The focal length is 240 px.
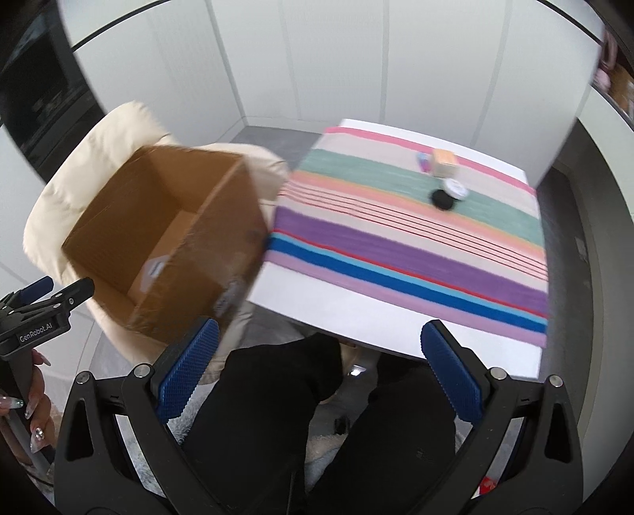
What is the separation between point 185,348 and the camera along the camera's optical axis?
0.08m

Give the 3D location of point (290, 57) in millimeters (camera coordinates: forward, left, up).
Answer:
(924, 134, 950)

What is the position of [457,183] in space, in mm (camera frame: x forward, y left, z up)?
(446, -296, 143)

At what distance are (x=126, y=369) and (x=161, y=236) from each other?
778 millimetres

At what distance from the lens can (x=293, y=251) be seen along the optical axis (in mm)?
425

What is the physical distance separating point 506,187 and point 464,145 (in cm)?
65.9

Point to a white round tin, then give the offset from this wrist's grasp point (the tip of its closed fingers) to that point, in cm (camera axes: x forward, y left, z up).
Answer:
[457, 187], offset (30.8, -28.7, 16.7)

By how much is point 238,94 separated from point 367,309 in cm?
149.2

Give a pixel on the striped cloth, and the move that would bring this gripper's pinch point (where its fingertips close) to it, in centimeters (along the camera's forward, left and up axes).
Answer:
[396, 246], offset (28.3, -13.6, 4.5)

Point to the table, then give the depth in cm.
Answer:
[341,305], 37.4 cm

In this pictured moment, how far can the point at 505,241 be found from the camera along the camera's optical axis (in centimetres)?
39.1

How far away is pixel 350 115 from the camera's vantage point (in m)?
1.12

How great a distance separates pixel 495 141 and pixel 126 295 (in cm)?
147.5

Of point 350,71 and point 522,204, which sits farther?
point 350,71

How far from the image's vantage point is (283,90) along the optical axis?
1.13 m

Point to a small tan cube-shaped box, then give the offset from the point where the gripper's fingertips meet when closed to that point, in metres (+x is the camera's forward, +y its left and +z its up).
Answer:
(445,163), offset (0.314, -0.267, 0.222)

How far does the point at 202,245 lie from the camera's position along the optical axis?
28.2cm

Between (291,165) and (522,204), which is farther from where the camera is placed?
(291,165)

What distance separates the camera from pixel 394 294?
372 millimetres

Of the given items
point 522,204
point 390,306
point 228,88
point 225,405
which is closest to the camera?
point 225,405

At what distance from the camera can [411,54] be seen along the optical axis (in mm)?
700
